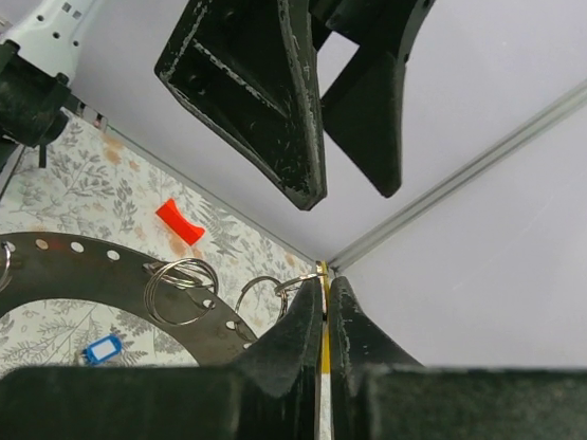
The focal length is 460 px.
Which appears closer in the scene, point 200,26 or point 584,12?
point 200,26

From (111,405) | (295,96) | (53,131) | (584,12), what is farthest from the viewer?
(584,12)

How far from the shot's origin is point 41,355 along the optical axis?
0.453 metres

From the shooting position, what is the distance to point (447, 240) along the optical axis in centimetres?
98.1

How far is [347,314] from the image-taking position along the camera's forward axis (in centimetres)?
10.5

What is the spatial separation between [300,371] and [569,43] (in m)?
1.000

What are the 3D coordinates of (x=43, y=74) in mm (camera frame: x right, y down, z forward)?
(-237, -139, 456)

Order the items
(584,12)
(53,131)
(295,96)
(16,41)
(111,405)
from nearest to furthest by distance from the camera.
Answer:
(111,405), (295,96), (16,41), (53,131), (584,12)

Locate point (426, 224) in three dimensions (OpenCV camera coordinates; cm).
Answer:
(31.1, 1.1, 104.3)

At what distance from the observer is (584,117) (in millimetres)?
895

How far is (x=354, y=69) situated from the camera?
0.882 feet

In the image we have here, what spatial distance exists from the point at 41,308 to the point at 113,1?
48.1cm

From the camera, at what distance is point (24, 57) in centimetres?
44.2

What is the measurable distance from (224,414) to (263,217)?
1.015 m

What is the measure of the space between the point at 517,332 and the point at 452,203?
0.342 metres

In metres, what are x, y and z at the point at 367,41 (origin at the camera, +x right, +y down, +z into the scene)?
(0.043, -0.103, 0.263)

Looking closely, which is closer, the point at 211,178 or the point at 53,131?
the point at 53,131

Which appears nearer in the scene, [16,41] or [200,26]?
[200,26]

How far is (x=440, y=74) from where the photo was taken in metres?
0.854

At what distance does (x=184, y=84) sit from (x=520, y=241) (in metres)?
0.830

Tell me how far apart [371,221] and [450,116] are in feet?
1.016

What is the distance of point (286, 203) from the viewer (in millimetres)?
1029

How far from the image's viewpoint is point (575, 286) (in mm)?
748
